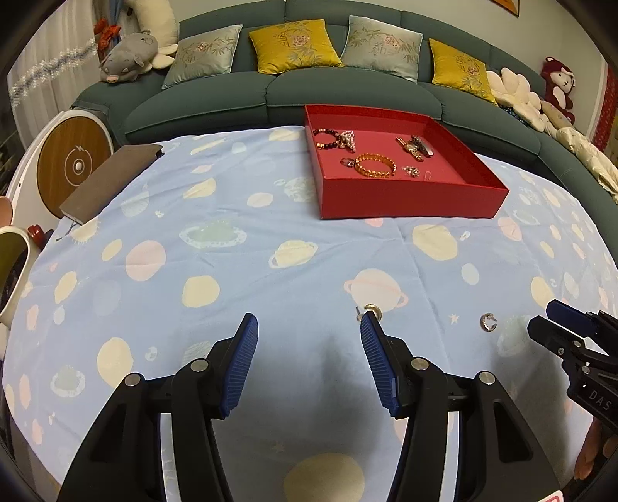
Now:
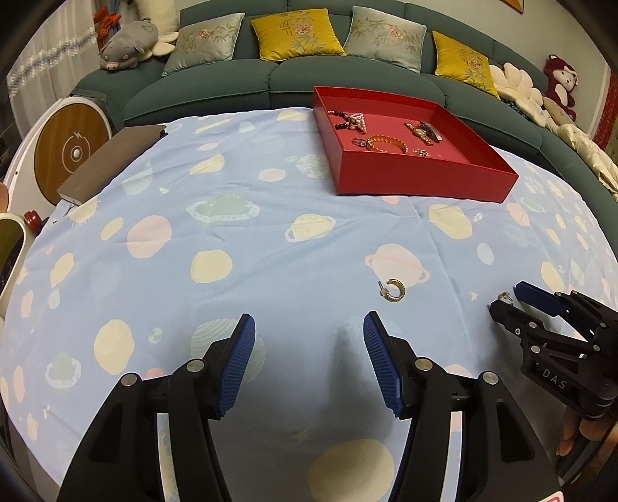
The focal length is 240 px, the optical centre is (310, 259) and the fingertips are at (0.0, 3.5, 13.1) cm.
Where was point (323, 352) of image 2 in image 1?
[305, 372]
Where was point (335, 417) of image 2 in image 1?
[315, 430]
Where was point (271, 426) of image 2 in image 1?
[257, 435]
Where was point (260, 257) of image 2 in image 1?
[245, 283]
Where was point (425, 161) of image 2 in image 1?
[410, 183]
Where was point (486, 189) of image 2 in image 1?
[474, 206]
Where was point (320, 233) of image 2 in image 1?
[302, 259]
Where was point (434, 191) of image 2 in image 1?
[420, 211]
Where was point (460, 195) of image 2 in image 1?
[448, 213]
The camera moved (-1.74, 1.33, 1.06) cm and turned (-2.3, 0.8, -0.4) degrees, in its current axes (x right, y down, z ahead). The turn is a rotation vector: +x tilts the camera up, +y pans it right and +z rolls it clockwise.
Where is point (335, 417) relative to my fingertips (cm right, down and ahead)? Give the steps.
In image 1: (315, 430)
Lens distortion: too large to triangulate
Estimated depth ≈ 11.9 cm
Right of the camera ≈ 1.5 cm
Down from the camera ≈ 9.3 cm
From the fingertips = (right, down, depth) − fingertips = (1.5, 9.3, 11.9) − (0.0, 3.5, 13.1) = (1.5, 5.8, -1.2) cm
Between the fingers? no
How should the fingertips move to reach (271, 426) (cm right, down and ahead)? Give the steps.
In image 1: (257, 435)
Lens distortion: too large to triangulate
Estimated depth ≈ 11.4 cm
Right of the camera ≈ -2.3 cm
Down from the camera ≈ 9.7 cm
From the fingertips = (right, down, depth) − fingertips = (-2.3, 9.7, 11.4) − (0.0, 3.5, 13.1) = (-2.3, 6.2, -1.7) cm
Between the fingers? no
